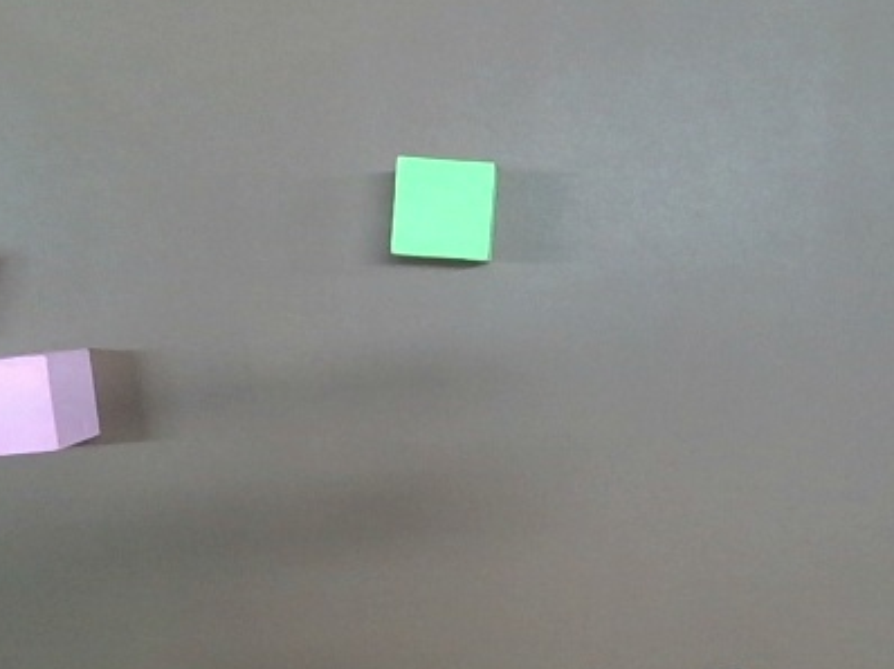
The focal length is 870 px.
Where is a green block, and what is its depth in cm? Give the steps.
Position in the image: (441, 209)
Opposite edges: (392, 207), (496, 213)
Size in pixels = √((496 − 392)² + (213 − 207)²) = 104 px
Real size ≈ 6.4 cm
Distance = focal length × real size / size in pixels = 870 × 6.4 / 104 = 53.5 cm
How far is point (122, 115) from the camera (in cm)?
58.9
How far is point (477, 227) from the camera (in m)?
0.54
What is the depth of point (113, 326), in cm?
60.7
